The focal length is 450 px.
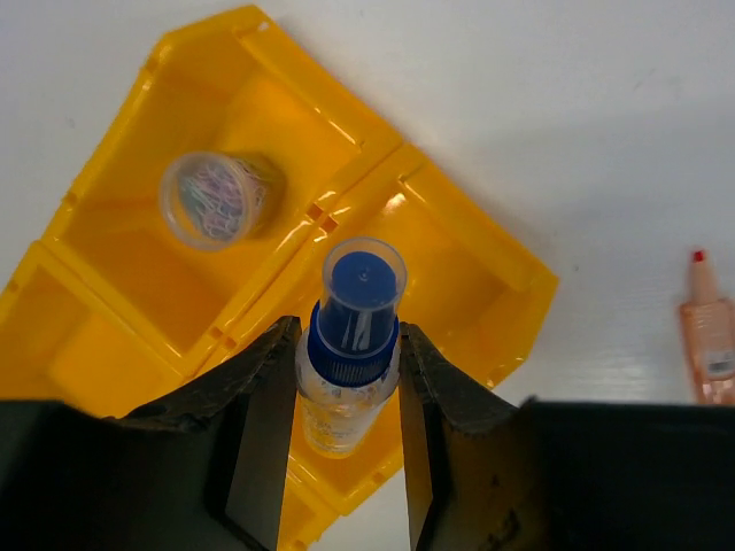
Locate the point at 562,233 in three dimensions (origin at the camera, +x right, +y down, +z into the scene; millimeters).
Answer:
(120, -29, 278)

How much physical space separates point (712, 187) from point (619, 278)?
71mm

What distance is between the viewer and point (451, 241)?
0.29 meters

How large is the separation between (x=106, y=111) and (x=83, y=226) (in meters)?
0.11

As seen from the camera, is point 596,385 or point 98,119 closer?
point 596,385

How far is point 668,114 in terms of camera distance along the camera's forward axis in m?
0.25

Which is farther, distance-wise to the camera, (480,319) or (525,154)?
(480,319)

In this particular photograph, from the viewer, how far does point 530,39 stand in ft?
0.85

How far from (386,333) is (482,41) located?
225 millimetres

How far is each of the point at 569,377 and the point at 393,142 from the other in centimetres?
18.8

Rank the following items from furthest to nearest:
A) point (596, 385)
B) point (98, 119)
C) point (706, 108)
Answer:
point (98, 119)
point (596, 385)
point (706, 108)

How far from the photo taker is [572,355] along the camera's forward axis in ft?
0.96

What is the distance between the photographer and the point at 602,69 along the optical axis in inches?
10.09

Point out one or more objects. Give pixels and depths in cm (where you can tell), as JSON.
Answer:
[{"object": "yellow tray", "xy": [471, 270]}, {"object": "round jar", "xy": [219, 199], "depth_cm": 26.8}, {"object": "clear blue-capped tube", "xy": [362, 286]}]

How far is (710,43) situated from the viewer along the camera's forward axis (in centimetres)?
24.4

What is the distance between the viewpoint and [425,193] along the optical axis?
24.7 centimetres

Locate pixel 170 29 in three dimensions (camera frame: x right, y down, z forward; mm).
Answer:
(-132, -167, 298)

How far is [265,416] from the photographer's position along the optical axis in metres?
0.10
